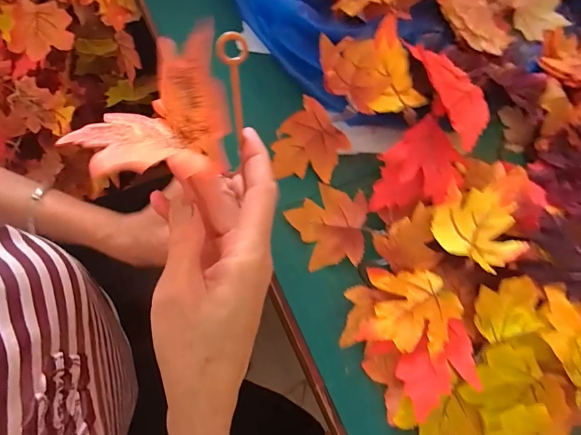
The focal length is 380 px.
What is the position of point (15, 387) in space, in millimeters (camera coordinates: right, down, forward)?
(-146, 90, 193)

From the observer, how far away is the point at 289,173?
0.396m

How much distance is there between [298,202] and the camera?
39.0 centimetres

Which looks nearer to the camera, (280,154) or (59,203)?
(59,203)

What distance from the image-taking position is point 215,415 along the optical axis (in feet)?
0.658

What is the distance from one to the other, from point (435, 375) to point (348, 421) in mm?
89

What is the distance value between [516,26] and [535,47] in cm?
3.4

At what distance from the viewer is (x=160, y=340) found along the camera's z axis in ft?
0.623

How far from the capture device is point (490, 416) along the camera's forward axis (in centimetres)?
36.3

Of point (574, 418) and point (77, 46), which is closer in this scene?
point (574, 418)

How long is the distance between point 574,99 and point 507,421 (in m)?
0.358

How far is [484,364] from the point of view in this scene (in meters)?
0.359

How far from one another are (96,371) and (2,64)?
1.675ft

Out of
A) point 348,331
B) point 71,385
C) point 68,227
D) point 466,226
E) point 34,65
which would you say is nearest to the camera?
point 71,385

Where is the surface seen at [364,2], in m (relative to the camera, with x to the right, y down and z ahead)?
(0.074, -0.217, 0.381)

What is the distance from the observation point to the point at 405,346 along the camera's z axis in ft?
1.158

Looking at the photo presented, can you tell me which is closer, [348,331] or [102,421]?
[102,421]

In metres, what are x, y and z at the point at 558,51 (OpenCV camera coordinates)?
(0.321, -0.200, 0.476)

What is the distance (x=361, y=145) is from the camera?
1.378 ft

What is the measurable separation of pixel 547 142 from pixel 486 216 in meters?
0.149

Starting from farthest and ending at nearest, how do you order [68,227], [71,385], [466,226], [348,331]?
[466,226]
[348,331]
[68,227]
[71,385]

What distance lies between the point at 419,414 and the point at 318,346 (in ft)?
0.325

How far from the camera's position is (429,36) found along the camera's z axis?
468mm
